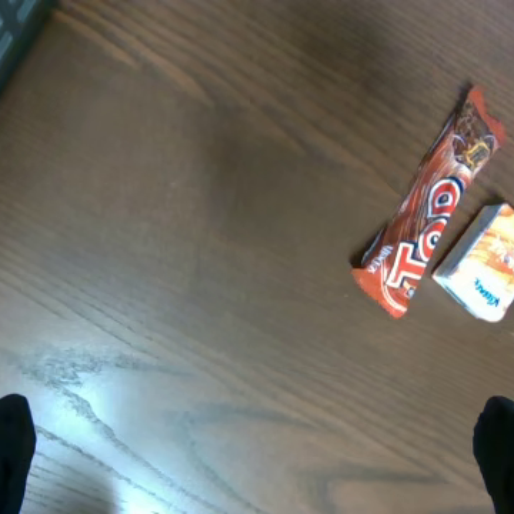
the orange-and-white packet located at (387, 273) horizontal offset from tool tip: 10 centimeters to the right
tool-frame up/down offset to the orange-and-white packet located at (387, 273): 8 centimeters down
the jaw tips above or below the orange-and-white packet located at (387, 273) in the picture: below
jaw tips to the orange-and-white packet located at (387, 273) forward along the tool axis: 22 centimeters
